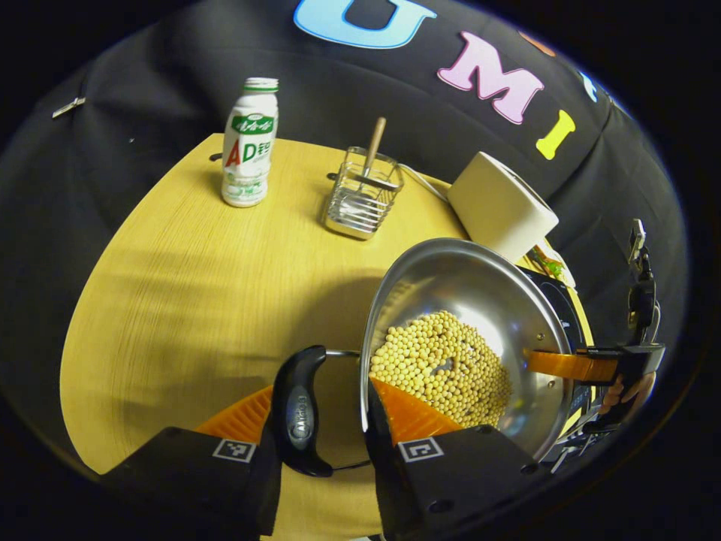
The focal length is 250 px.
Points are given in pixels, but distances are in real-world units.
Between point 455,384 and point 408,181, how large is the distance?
0.490m

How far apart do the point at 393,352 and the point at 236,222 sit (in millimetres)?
247

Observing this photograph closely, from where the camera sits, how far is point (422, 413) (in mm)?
91

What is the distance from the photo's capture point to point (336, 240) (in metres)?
0.312

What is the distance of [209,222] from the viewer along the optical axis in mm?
248

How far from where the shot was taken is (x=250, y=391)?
0.160 metres

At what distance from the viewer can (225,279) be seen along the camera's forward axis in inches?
8.43

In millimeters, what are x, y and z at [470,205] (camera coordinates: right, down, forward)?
(236, -154, 455)

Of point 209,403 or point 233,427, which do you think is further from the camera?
point 209,403

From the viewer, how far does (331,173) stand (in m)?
0.422

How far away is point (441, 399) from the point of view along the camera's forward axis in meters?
0.179

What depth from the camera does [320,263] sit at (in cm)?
27.7

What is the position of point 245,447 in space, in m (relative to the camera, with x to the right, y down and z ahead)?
(-0.038, 0.072, 0.055)

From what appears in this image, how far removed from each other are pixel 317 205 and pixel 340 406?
0.986 ft

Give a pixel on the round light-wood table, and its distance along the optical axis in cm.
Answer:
(185, 285), 19.0 cm

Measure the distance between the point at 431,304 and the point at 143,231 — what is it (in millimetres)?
346

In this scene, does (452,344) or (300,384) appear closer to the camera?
(300,384)

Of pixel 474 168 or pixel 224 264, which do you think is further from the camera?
pixel 474 168
